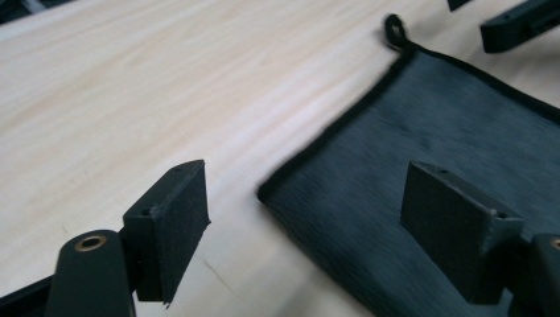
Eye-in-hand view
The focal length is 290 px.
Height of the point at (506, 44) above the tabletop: 0.05 m.
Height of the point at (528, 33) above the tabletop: 0.05 m.
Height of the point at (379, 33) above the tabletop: 0.00 m.
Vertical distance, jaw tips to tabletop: 0.04 m.
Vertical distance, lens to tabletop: 0.14 m.
